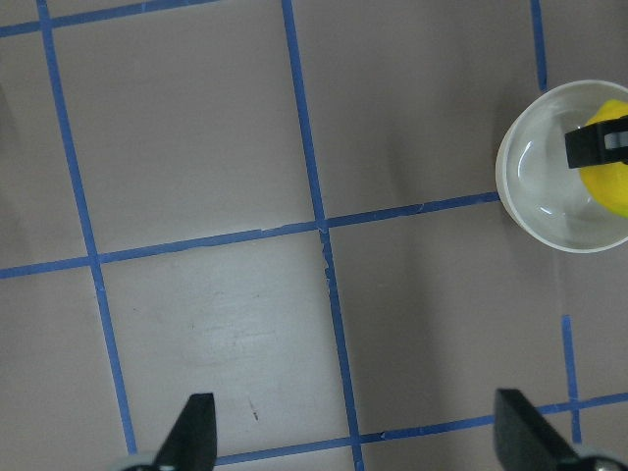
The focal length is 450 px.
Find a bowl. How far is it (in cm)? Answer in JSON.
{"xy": [544, 195], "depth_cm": 46.1}
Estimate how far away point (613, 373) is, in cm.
49.0
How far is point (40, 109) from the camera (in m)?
0.457
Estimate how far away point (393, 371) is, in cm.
48.8
